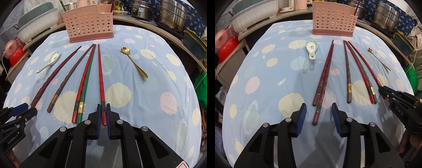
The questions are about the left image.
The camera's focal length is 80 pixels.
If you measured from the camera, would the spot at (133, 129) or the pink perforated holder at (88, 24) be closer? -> the spot at (133, 129)
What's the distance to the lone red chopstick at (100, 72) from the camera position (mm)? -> roughly 165 mm
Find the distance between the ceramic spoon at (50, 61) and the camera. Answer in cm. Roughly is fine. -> roughly 21 cm
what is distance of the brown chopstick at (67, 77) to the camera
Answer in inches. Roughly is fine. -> roughly 7 in
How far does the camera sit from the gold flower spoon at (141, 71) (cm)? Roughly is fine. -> roughly 15 cm
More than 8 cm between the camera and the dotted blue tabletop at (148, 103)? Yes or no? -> yes
